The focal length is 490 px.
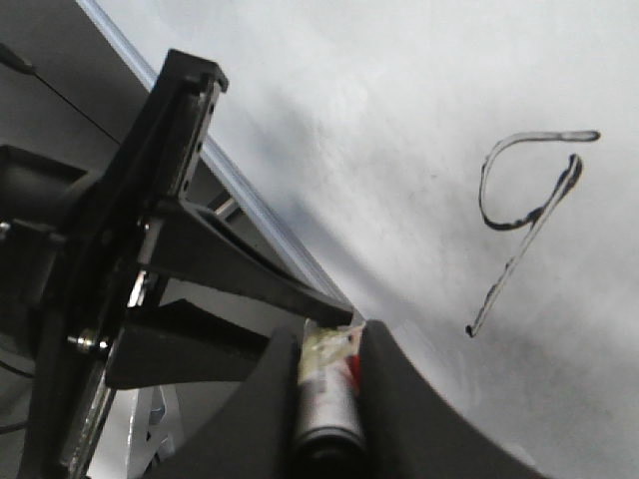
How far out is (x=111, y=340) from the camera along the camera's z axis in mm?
161

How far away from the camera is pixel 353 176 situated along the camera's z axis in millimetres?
241

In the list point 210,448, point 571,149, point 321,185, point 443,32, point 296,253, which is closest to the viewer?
point 210,448

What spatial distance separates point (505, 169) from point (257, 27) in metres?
0.166

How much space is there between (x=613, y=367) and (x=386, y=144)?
12.1cm

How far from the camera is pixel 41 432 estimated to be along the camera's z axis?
0.157 m

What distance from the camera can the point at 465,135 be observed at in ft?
0.614

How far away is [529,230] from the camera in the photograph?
17.8 centimetres

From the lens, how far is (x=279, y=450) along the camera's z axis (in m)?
0.076

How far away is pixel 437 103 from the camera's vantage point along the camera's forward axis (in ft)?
0.634

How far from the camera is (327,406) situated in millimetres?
93

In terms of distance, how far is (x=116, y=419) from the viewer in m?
0.447

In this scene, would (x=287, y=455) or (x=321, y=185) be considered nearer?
(x=287, y=455)

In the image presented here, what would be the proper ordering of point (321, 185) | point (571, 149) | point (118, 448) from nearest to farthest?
1. point (571, 149)
2. point (321, 185)
3. point (118, 448)

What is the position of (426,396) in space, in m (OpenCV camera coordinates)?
(0.017, 0.027, 0.081)

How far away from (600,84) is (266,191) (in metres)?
0.202

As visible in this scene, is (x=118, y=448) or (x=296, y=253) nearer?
(x=296, y=253)

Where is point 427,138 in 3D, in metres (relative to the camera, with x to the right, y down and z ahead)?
(0.043, -0.037, 0.201)

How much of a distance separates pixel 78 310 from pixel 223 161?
0.660 feet

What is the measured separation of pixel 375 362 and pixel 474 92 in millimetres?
124

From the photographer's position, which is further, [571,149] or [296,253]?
[296,253]

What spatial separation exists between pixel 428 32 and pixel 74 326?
16.3 centimetres

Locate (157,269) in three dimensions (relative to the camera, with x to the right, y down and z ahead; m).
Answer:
(-0.052, 0.013, 0.154)
